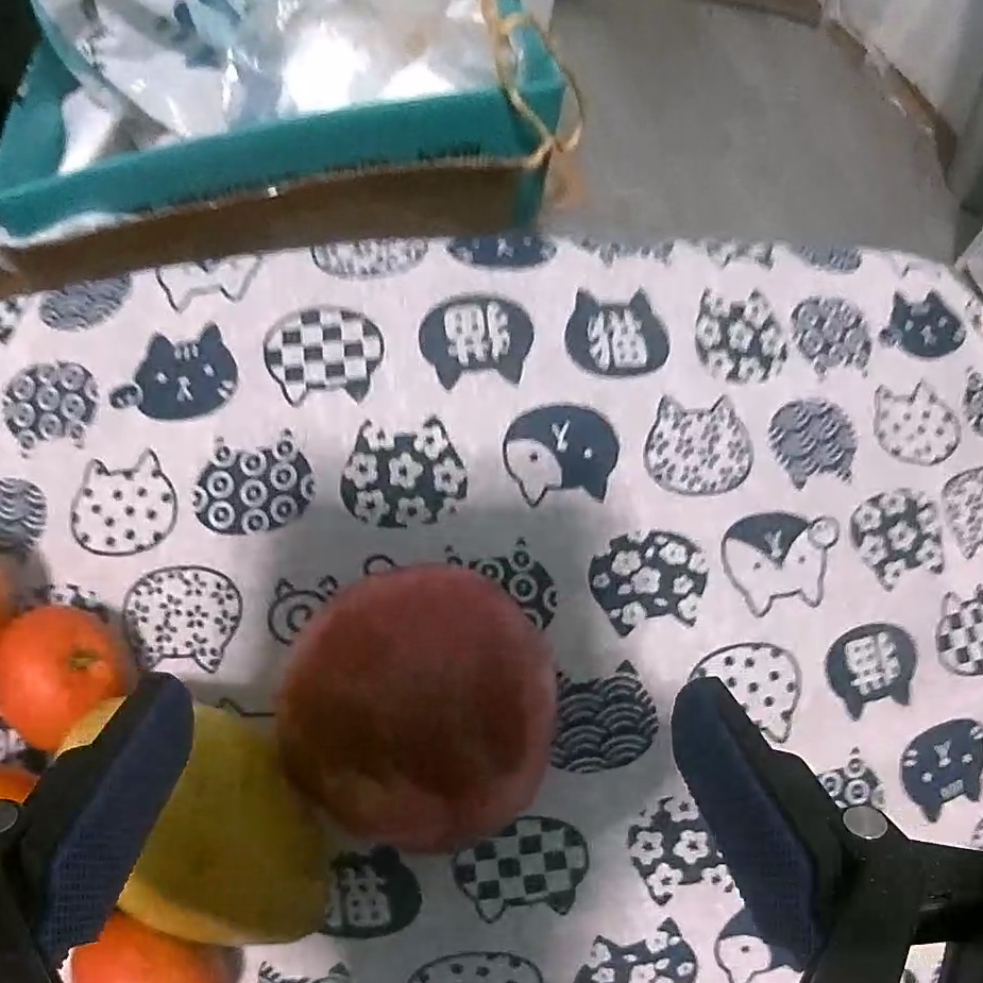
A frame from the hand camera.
- Considering the gripper fingers open to 3.3in, is the red apple too wide to fit between them? Yes or no?
- no
- The yellow fruit near (x=234, y=860) is fixed in place. Closer to the camera or farther from it: which way does the cloth near (x=770, y=471) have to go to reach it?
- closer
- Pretend the robot grabs the yellow fruit near (x=234, y=860) and brings it to the red apple. Does the gripper carry it left or right in the frame?
- right
- In this image, would the yellow fruit near (x=234, y=860) be right or left of the cloth near (x=770, y=471)?
- left
- Image question: is the red apple up or down from the cloth near (x=770, y=471)?
- down
